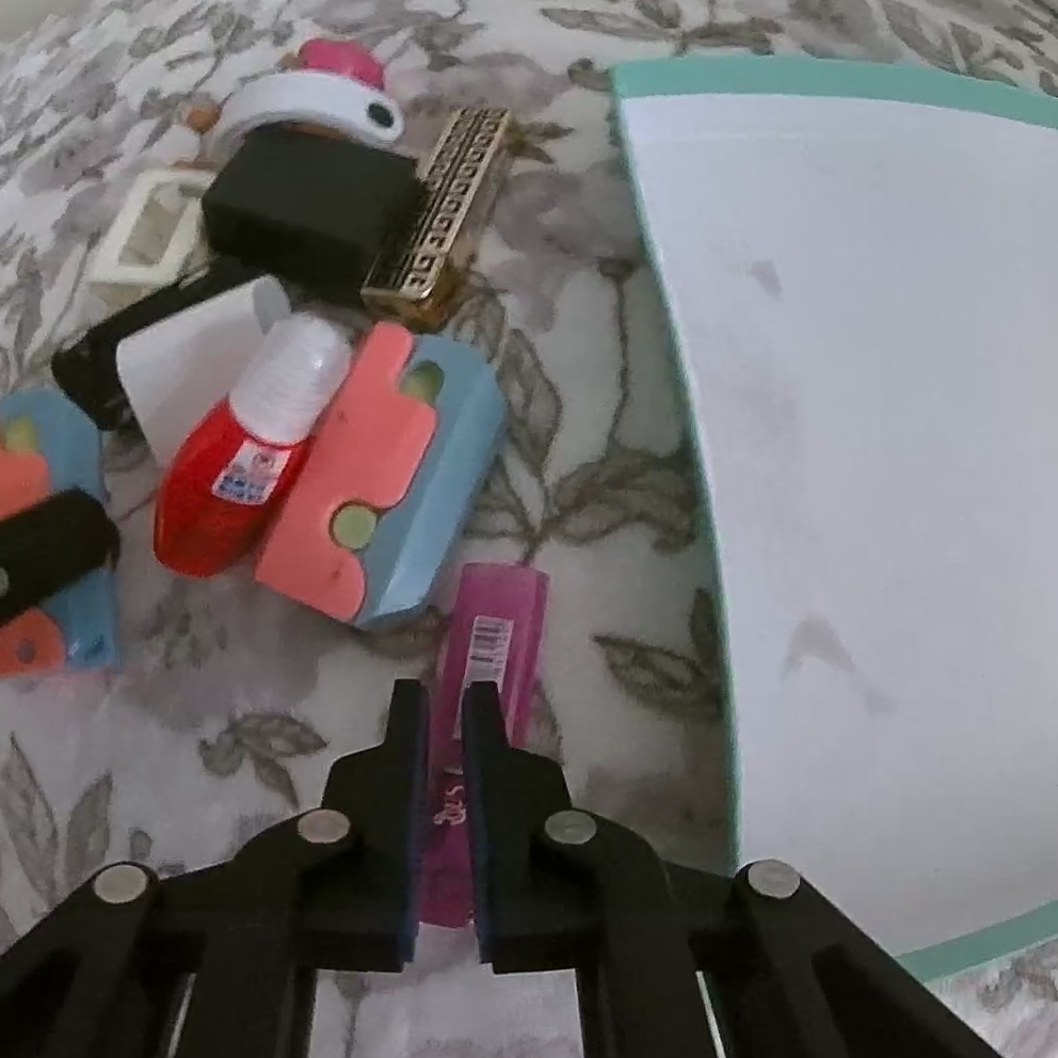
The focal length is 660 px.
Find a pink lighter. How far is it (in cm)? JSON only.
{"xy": [498, 600], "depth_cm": 13.9}
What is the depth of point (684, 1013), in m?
0.05
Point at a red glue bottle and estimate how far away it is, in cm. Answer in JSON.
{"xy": [231, 470], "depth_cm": 13.7}
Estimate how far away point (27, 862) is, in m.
0.16
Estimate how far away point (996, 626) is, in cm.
11.1
